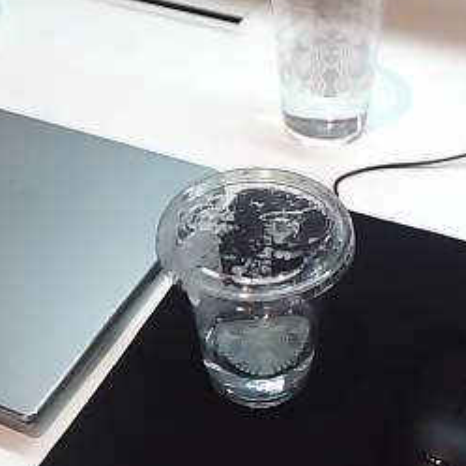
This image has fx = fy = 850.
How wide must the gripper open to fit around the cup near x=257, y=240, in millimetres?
around 83 millimetres

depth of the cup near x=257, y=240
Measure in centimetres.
around 40.6 centimetres

